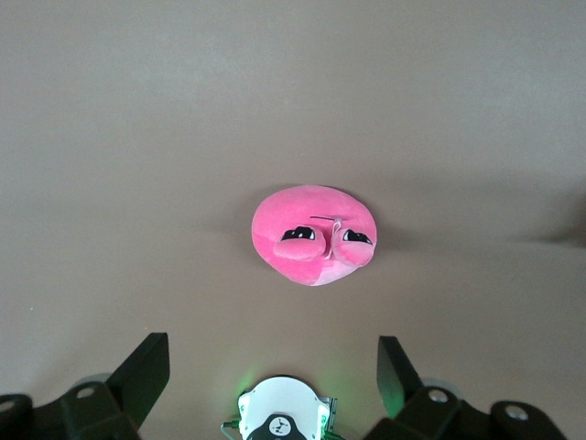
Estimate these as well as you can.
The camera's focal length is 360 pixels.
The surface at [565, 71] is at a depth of 497 millimeters.
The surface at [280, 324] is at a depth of 658 millimeters.
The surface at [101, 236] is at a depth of 636 millimeters.
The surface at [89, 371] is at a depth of 732 millimeters.
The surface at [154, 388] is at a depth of 139 millimeters.
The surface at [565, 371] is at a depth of 633 millimeters.
